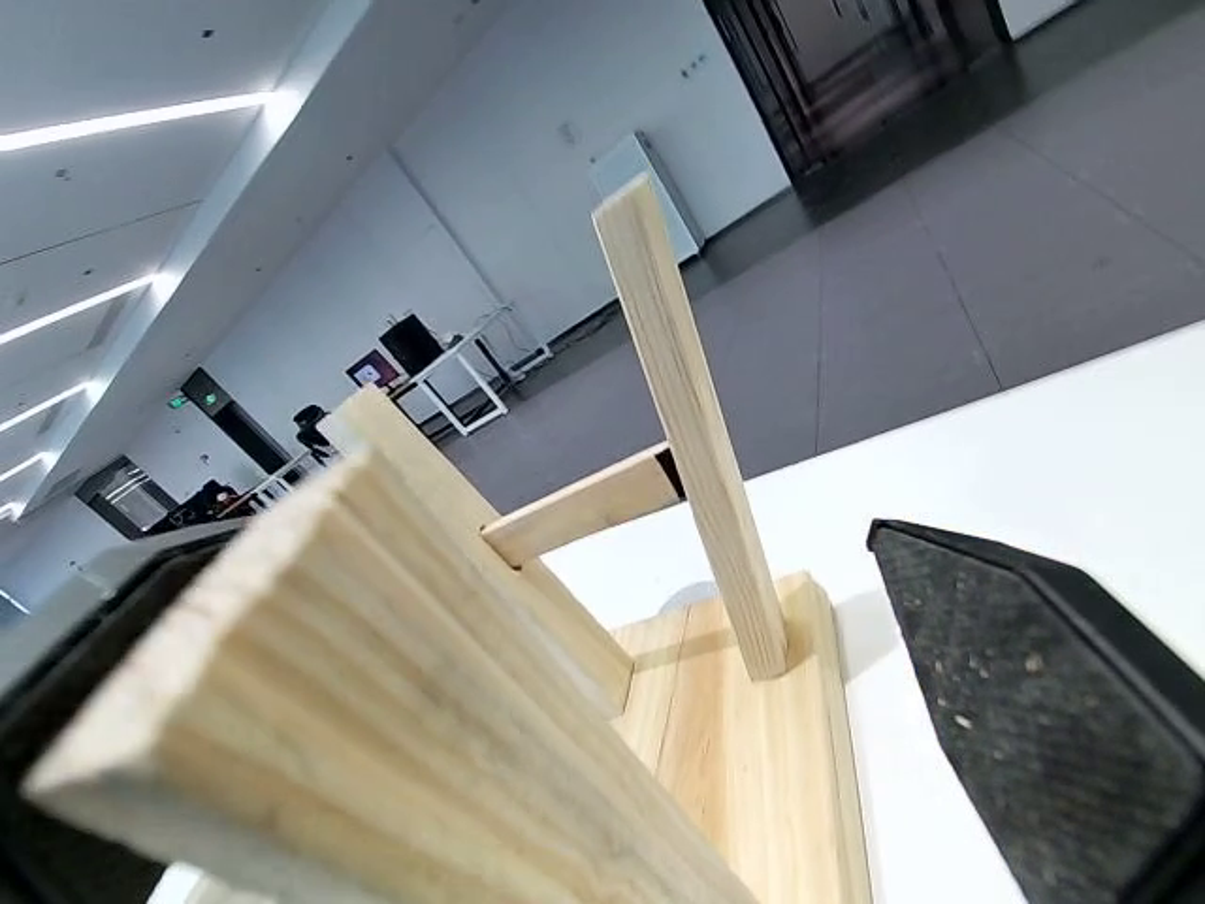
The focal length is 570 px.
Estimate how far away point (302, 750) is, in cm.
5.1
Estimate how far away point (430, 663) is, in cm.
6.6
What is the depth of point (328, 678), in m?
0.06
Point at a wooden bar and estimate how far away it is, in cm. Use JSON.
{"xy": [629, 221], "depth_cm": 17.8}
